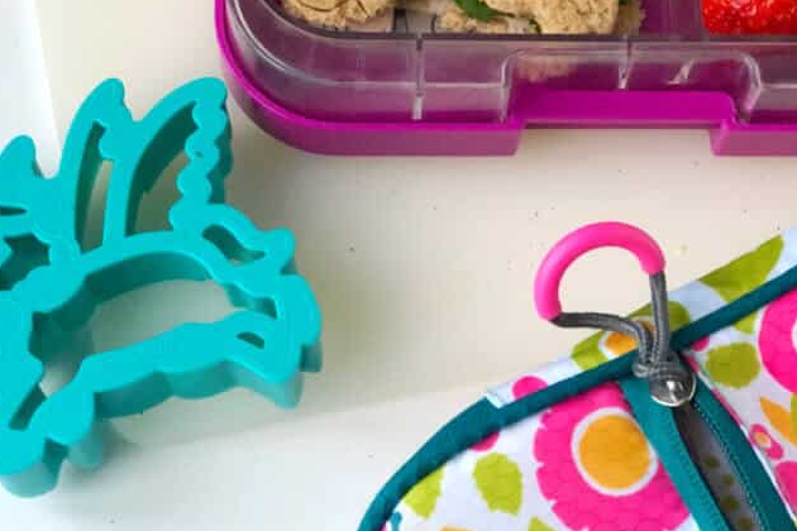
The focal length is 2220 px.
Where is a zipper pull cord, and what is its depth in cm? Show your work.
Position in the image: (643, 334)
Endpoints: (568, 234), (691, 398)
Size in pixels = √((691 − 568)² + (398 − 234)²) = 205 px
Real size ≈ 4.7 cm
Depth = focal length × real size ÷ size in pixels = 2220 × 4.7 ÷ 205 = 50.9 cm
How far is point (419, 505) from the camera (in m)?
0.48
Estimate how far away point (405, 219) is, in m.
0.60
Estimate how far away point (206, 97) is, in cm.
58.3
